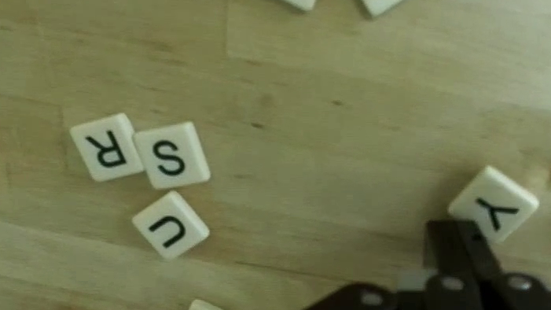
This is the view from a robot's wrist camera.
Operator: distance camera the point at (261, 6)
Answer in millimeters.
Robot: That's 160 millimeters.
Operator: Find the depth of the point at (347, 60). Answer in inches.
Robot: The camera is 6.2 inches from the point at (347, 60).
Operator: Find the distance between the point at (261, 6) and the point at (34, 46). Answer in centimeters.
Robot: Around 7.1 centimeters.
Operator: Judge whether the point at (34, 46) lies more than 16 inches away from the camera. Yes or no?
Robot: no
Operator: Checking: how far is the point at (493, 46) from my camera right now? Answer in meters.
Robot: The camera is 0.147 meters from the point at (493, 46).
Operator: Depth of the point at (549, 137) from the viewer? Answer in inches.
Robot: It's roughly 5.9 inches from the lens.
